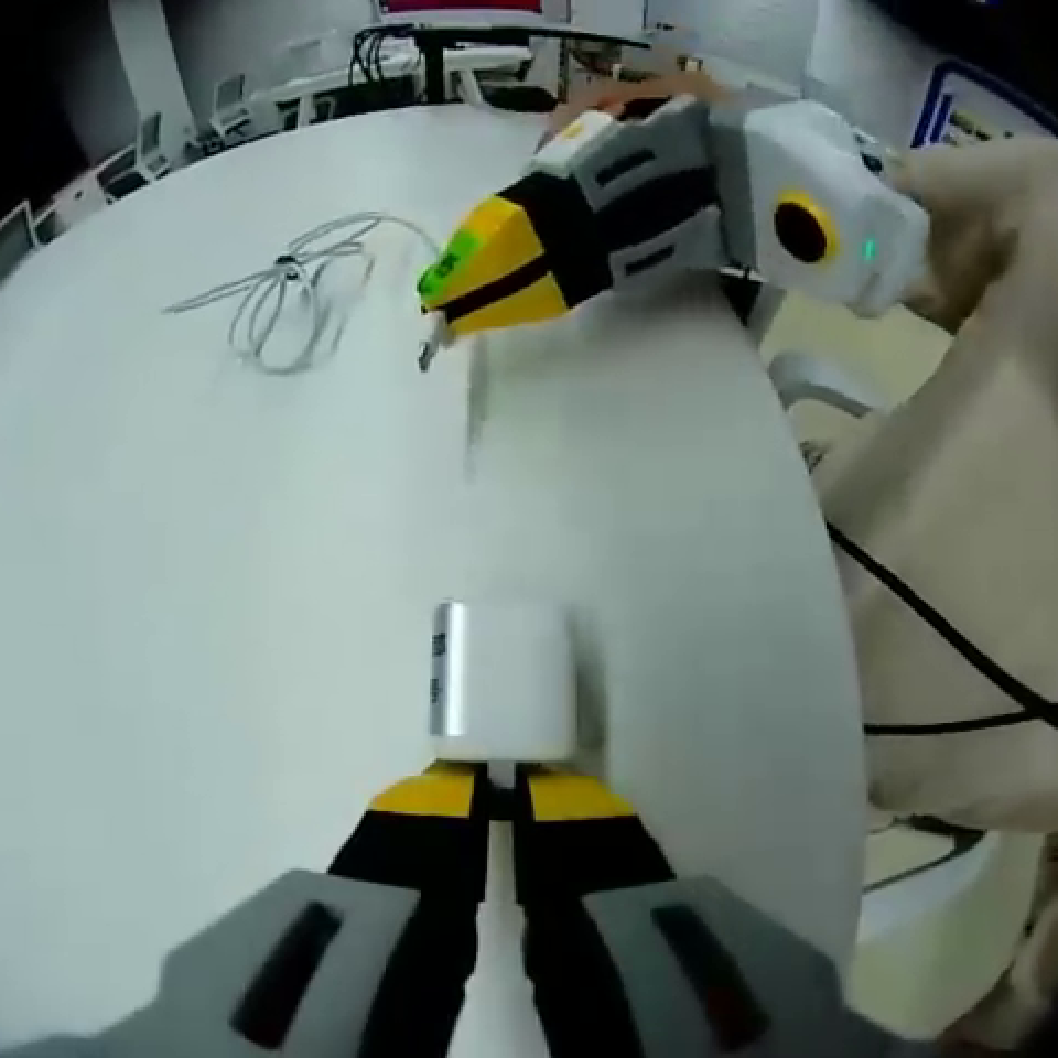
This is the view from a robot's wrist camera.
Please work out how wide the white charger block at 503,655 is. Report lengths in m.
0.031 m
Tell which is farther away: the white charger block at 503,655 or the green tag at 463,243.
the green tag
